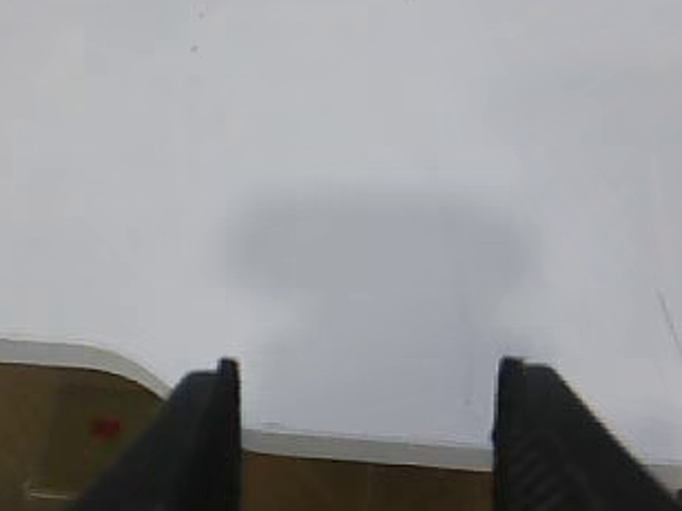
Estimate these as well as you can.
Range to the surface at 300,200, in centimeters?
38.1 cm

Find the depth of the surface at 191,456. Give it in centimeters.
9.6 cm

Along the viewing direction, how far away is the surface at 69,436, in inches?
50.2 in

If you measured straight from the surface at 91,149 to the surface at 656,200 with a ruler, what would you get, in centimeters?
20.2 cm

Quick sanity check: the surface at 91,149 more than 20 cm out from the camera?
yes

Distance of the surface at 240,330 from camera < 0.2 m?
no

